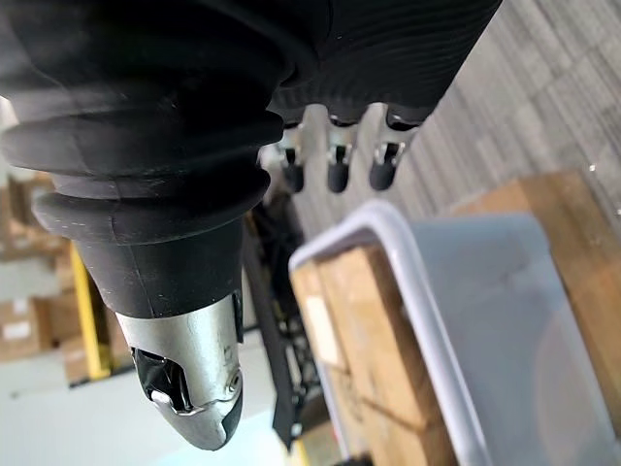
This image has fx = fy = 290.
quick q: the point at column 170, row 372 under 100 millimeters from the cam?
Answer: yes
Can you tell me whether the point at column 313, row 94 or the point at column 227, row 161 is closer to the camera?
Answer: the point at column 227, row 161
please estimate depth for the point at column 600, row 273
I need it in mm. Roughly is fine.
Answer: 537 millimeters
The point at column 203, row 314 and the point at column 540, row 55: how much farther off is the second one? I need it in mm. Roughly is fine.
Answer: 483 millimeters
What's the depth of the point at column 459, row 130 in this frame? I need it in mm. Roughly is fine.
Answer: 736 millimeters
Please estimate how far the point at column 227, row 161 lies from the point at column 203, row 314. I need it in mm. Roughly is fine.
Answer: 34 millimeters
